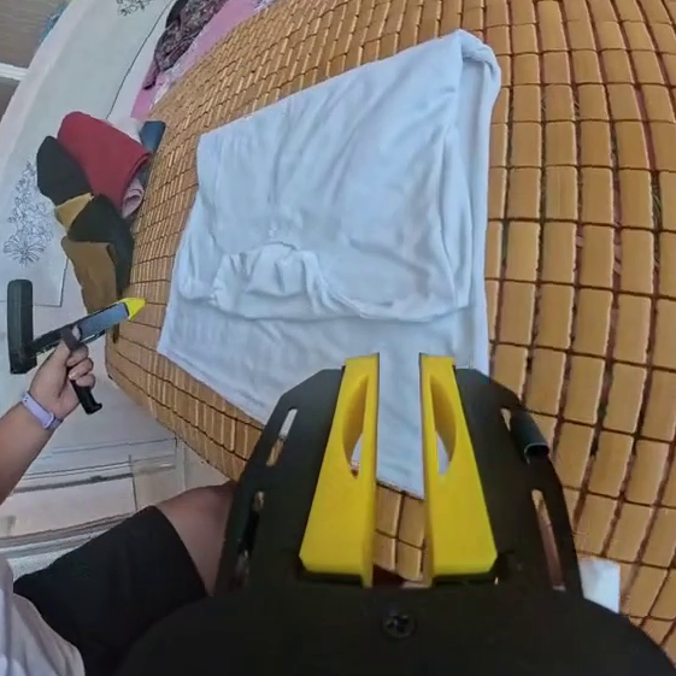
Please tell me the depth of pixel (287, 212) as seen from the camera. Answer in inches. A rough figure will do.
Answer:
13 in
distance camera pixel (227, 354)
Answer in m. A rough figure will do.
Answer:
0.38 m
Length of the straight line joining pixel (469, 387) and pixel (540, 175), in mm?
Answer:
168 mm
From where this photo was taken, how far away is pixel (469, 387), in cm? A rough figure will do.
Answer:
9 cm
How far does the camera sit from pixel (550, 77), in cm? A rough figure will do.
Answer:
17 cm
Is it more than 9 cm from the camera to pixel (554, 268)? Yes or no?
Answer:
yes
